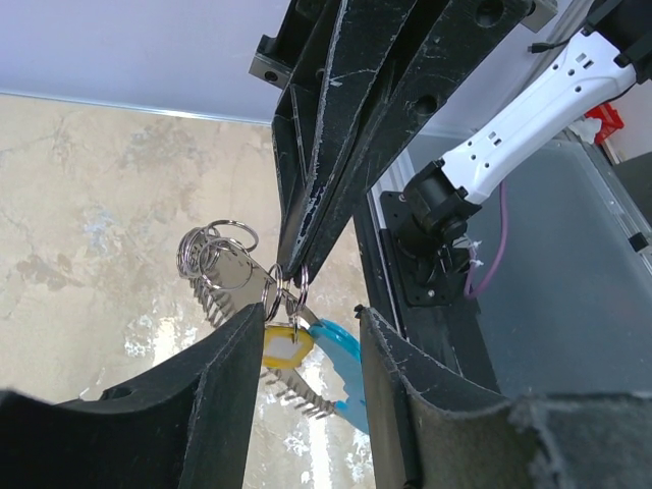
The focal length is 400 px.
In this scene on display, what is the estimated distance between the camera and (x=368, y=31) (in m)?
0.119

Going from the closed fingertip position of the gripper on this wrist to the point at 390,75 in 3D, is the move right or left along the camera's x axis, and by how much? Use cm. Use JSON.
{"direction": "right", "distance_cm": 2.7}

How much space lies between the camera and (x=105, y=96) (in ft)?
2.112

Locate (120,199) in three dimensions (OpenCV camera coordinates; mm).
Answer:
(-280, -64, 520)

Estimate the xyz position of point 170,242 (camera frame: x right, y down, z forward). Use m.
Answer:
(-0.206, -0.006, 0.504)

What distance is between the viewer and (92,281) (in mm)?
452

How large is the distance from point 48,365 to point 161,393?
42.5 centimetres

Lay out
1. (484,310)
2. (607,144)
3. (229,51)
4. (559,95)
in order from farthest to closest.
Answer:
(607,144) > (229,51) > (484,310) > (559,95)

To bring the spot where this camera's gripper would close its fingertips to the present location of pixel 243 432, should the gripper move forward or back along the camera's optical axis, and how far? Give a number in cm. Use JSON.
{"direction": "back", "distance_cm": 3.7}

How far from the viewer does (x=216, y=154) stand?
1.990ft

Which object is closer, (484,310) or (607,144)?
(484,310)

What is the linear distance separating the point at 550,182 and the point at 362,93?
785mm

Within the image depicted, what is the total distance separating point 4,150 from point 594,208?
3.234 ft

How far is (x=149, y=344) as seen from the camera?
0.432 meters

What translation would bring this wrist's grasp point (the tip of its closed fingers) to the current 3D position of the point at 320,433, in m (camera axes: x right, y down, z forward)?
(-0.005, 0.177, 0.280)

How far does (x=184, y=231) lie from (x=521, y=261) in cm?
51.6

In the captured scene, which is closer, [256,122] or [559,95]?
[559,95]

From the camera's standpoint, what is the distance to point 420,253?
569 millimetres

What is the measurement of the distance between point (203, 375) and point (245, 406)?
3.5 cm

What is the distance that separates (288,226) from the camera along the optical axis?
154mm

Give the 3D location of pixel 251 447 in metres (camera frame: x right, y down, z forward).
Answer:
(-0.083, 0.205, 0.404)

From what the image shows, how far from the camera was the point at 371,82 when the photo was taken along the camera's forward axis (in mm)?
127

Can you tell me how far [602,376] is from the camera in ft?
1.835

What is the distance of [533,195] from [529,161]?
0.098 meters

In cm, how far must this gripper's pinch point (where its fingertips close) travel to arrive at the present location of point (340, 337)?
2.6

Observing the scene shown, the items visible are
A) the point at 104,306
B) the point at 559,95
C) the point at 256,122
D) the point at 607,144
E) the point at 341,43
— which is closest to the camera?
the point at 341,43

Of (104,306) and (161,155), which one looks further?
(161,155)
